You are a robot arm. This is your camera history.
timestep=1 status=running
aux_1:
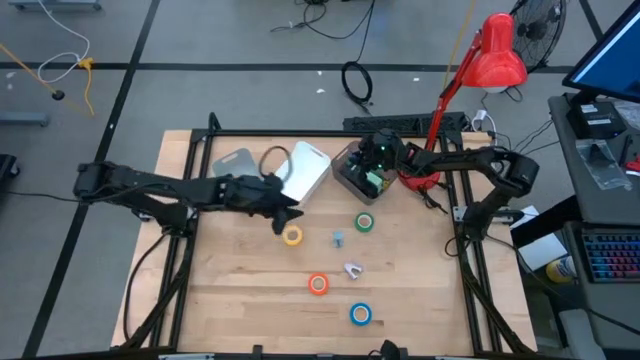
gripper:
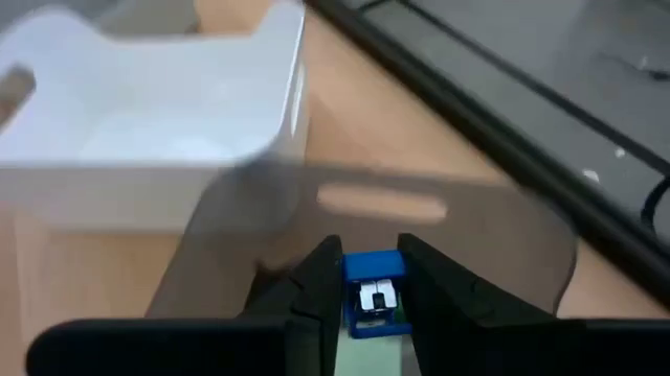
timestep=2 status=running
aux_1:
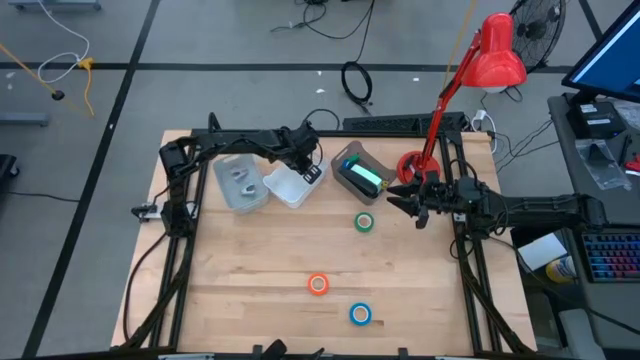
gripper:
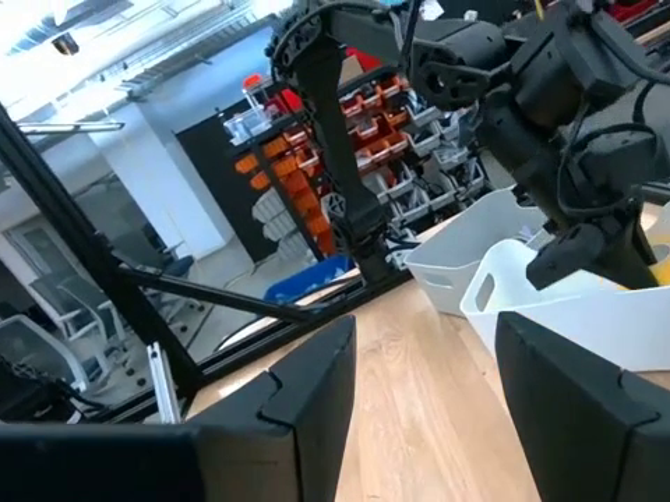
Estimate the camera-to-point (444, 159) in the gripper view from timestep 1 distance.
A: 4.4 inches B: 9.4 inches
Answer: B
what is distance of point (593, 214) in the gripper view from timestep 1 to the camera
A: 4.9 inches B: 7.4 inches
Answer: B
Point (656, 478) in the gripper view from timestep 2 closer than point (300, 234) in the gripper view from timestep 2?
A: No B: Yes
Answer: B
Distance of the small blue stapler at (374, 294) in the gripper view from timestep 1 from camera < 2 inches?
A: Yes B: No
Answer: B
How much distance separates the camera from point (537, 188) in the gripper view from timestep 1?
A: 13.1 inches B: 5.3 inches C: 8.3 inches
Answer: C
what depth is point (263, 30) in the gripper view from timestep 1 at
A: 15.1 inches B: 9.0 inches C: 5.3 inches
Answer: B
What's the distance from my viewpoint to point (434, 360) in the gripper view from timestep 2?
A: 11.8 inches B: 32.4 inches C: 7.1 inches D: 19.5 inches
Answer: D
